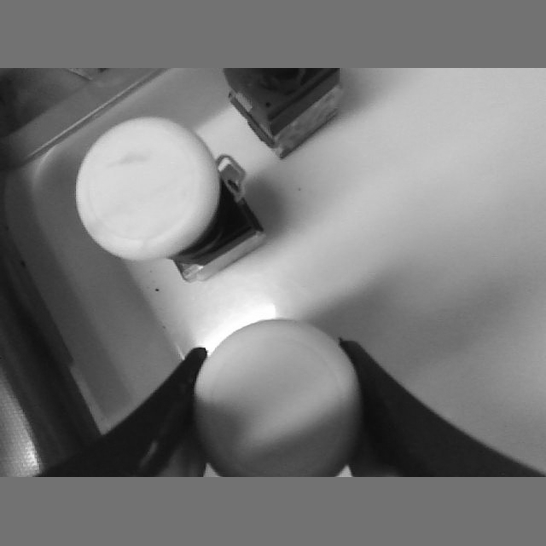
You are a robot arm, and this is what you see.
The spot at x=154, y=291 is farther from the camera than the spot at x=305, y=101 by 3.0 centimetres.
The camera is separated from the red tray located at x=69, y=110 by 16.4 centimetres.
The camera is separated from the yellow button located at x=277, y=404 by 9.1 centimetres.
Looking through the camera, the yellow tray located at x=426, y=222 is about 17.2 centimetres away.
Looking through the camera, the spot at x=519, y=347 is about 16.1 centimetres away.
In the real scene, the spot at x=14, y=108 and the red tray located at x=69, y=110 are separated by 6.1 centimetres, point to point.
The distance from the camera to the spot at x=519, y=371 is 16.0 centimetres.
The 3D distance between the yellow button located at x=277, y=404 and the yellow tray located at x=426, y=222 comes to 11.2 centimetres.
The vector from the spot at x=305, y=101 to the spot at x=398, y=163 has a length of 5.1 centimetres.
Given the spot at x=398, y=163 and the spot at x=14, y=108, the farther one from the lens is the spot at x=14, y=108.
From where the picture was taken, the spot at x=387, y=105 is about 18.1 centimetres away.
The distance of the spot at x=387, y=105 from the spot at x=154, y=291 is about 12.8 centimetres.
